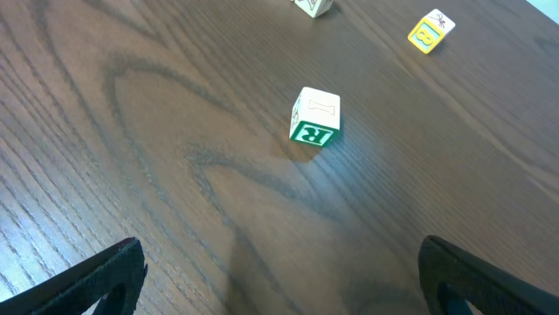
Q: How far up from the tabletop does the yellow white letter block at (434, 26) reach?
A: Approximately 3.0 cm
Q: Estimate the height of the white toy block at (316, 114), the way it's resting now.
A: Approximately 3.0 cm
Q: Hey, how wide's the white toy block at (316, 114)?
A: Approximately 3.5 cm
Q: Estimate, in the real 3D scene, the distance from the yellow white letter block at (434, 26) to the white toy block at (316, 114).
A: Approximately 19.8 cm
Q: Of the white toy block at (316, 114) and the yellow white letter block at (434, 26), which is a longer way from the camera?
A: The yellow white letter block
